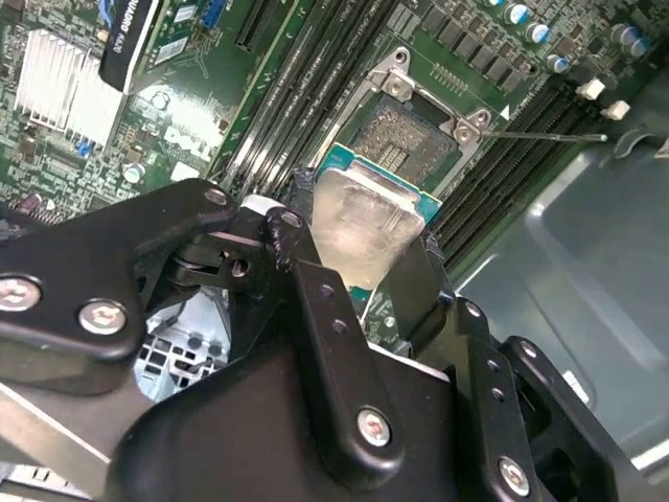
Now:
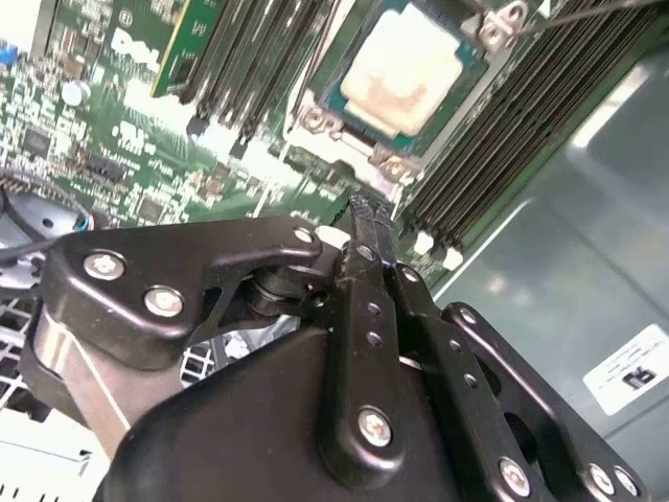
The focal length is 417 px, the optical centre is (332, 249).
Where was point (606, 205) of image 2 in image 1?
[550, 269]
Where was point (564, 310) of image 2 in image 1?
hidden
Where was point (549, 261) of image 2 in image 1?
[507, 310]
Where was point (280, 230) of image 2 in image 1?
moved
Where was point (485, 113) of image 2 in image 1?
[459, 188]
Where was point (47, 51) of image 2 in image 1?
[114, 142]
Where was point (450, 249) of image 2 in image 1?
hidden
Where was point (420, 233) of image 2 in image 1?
hidden
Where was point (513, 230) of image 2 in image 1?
[483, 278]
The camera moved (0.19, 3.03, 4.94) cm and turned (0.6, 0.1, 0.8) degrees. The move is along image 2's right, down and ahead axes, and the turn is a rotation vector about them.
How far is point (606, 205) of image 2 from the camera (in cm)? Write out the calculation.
In image 1: (550, 269)
Lens distortion: small
Corrected for the turn = (550, 269) rotated by (-0.6, -0.1, -0.8) degrees = (549, 270)
Parallax in y = 270 − 205 = 65 px
Pixels from centre = 270 − 249 = 21 px
Depth = (focal length × move down − pixels from centre × move ahead) / parallax = (417 × 3.03 − 21 × 4.94) / 65 = (1263.51 − 103.74) / 65 = 1159.77 / 65 = 17.8 cm
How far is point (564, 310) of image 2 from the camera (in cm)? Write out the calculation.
In image 1: hidden, so can't triangulate
Estimated depth ≈ 16.9 cm
